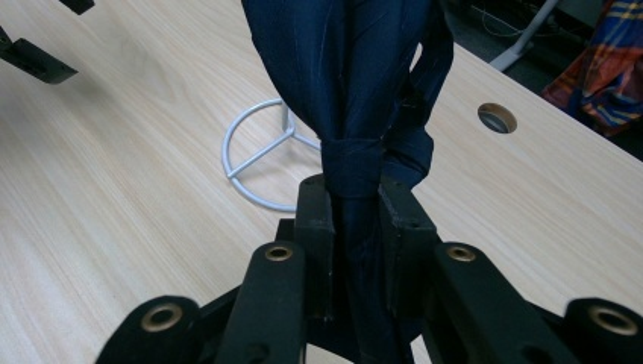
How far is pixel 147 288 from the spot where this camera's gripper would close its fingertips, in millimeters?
211

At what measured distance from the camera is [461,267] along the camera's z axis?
6.7 cm

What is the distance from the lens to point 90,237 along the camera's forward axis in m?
0.264

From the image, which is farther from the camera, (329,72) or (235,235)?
(235,235)

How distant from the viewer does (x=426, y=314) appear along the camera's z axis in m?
0.075

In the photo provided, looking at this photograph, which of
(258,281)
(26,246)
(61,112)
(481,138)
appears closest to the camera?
(258,281)

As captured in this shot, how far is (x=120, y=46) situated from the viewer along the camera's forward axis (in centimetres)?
37.9

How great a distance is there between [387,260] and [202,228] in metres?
0.231

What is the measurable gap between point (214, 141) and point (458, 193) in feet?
0.821

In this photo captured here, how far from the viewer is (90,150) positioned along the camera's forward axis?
304 mm

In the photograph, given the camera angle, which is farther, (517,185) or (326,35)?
(517,185)

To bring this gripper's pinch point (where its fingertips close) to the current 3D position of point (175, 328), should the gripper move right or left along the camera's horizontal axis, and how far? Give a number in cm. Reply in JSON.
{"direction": "left", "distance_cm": 3.3}

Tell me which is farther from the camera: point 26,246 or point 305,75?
point 26,246

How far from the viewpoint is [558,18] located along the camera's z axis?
1.655 metres

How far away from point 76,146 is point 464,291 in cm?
35.7

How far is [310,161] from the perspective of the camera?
1.081 feet

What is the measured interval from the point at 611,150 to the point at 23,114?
0.642 meters

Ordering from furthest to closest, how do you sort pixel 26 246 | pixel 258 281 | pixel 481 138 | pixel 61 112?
pixel 481 138 → pixel 61 112 → pixel 26 246 → pixel 258 281

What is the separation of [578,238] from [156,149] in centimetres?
42.1

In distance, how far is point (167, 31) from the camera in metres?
0.402

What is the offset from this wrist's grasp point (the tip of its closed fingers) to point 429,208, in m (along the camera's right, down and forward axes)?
(0.097, 0.019, 0.207)

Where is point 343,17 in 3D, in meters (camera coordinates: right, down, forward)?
(0.005, -0.039, 0.077)

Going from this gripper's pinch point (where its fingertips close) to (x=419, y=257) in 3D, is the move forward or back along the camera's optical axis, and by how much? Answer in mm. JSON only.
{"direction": "back", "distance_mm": 37}

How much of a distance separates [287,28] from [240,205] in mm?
234

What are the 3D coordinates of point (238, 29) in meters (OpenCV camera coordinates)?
(-0.105, -0.194, 0.420)

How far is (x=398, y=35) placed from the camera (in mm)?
78

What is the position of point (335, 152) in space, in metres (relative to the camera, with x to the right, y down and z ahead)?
(0.004, -0.008, 0.087)
